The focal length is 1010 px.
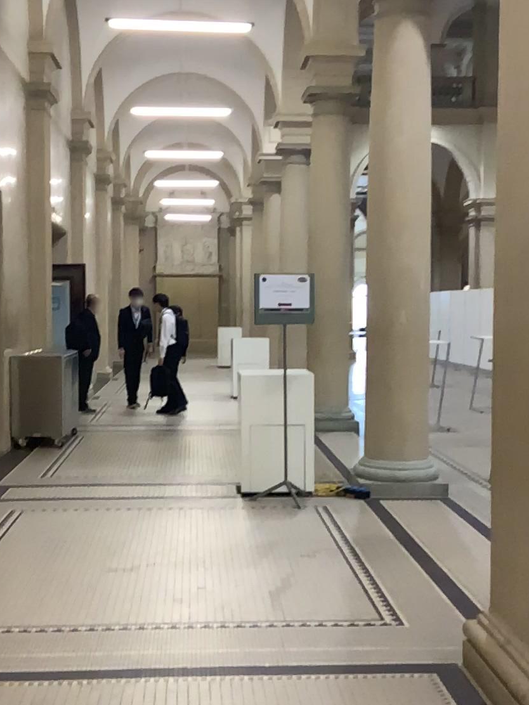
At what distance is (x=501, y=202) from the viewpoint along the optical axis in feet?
12.5

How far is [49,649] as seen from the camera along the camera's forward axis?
4460mm

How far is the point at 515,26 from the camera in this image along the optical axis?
368 cm

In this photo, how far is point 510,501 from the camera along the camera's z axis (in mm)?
3773

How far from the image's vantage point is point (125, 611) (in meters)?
4.93

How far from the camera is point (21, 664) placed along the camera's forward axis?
14.1 feet

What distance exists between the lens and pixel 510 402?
12.4 feet

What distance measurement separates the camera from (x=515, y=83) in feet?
12.1
